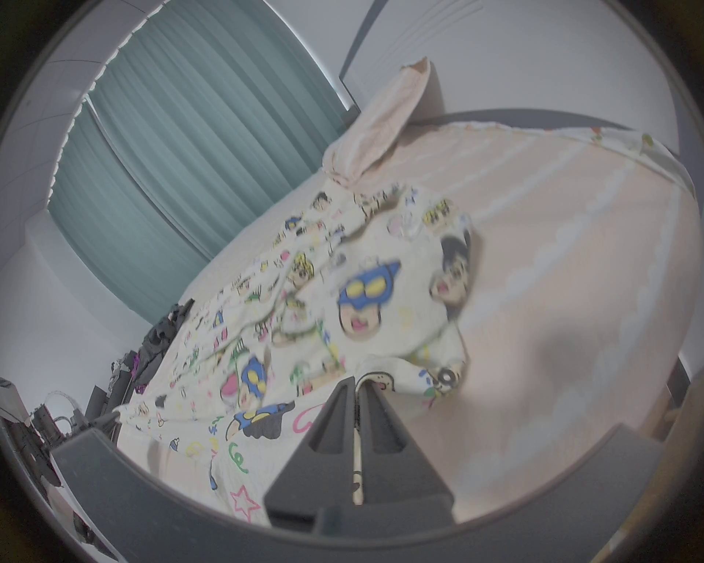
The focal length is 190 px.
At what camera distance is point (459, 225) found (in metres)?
0.12

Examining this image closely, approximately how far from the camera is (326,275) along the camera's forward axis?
8.42 inches

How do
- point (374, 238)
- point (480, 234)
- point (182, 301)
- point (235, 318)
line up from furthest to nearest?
point (182, 301) → point (235, 318) → point (374, 238) → point (480, 234)

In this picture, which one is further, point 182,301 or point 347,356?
point 182,301

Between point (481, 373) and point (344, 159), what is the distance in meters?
0.55

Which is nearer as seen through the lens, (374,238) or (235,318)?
(374,238)

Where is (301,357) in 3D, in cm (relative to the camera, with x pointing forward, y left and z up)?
(14.2, 3.9, -6.0)

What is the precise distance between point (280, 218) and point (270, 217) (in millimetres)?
245

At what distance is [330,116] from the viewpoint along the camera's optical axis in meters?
1.24

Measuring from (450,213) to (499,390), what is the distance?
0.447 feet

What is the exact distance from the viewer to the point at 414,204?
0.21m

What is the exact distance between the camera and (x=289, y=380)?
0.14m

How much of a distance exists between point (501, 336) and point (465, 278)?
1.66 inches

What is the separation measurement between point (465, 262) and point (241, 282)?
16.23 inches

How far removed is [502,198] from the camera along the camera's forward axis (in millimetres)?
159

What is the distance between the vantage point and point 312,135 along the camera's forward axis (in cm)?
129.1

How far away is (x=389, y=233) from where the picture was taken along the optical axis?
216 millimetres

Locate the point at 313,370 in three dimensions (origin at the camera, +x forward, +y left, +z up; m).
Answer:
(0.129, 0.027, -0.063)

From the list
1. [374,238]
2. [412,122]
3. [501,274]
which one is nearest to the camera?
[501,274]

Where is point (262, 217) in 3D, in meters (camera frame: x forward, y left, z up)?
(1.062, 0.544, 0.397)

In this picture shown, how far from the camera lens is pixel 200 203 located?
1292 mm

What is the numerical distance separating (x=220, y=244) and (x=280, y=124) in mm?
1166

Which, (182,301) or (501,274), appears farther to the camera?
(182,301)
